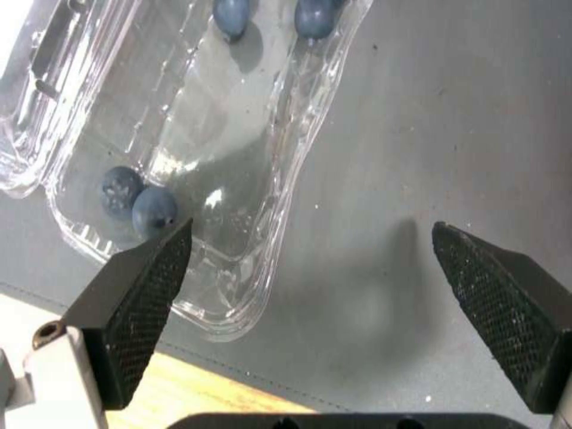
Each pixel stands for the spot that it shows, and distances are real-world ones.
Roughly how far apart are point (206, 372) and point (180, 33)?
0.449 ft

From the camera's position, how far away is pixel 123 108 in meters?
0.15

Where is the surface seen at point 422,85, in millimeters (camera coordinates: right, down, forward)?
(70, -51, 146)

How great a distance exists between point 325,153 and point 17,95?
0.17 metres

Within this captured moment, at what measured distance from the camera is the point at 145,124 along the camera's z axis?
0.15 meters

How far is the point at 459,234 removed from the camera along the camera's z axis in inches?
4.08

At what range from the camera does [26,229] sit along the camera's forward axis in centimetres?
14.9

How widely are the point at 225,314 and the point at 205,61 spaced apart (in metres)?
0.10

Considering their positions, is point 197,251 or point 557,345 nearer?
point 557,345

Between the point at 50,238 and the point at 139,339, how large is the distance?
0.11m

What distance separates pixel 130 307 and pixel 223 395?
0.07m

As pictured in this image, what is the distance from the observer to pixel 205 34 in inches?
6.29

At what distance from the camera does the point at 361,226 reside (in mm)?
137

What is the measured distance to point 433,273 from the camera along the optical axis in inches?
5.19

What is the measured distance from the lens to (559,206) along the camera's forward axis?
0.13m

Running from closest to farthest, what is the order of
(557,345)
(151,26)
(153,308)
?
1. (557,345)
2. (153,308)
3. (151,26)

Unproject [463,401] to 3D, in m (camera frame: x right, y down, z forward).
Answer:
(0.076, 0.059, 0.123)

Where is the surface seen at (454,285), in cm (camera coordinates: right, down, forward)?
(6.3, 1.9, 10.8)

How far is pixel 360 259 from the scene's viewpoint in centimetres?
13.5

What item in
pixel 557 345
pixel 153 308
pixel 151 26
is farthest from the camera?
pixel 151 26

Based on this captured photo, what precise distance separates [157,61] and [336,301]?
0.446ft

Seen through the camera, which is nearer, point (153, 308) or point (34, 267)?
point (153, 308)
